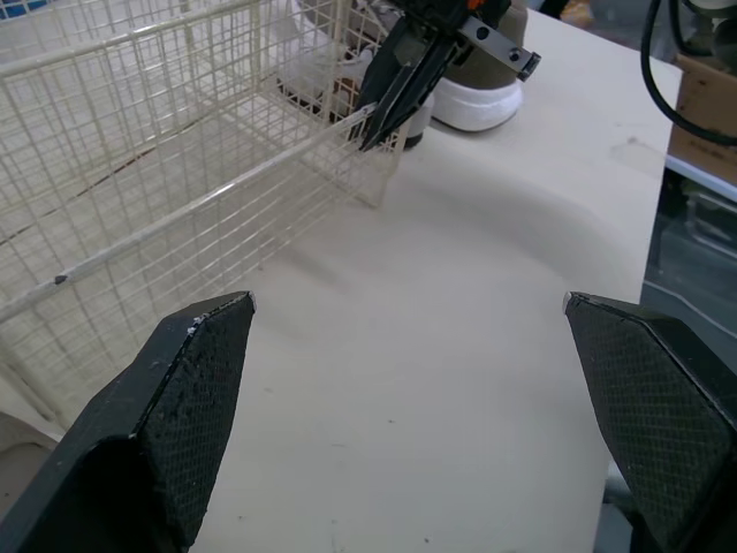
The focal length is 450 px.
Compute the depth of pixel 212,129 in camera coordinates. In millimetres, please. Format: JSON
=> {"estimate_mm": 384}
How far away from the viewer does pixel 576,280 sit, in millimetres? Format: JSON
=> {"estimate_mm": 357}
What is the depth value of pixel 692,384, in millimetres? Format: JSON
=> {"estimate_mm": 63}
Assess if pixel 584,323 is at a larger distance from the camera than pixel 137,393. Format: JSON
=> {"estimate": true}
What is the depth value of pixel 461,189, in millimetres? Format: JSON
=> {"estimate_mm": 398}
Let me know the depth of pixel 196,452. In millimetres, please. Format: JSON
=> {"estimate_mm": 69}
